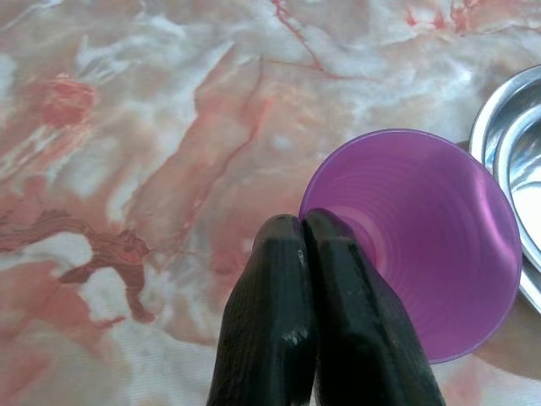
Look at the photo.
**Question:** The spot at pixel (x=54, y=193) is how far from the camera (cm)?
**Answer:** 20.4 cm.

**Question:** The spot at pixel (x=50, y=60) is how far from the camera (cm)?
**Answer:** 24.3 cm.

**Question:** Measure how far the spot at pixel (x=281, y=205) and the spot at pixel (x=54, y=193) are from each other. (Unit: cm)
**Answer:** 13.5 cm.

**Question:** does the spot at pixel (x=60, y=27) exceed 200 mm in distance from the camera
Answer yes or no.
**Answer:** Yes.

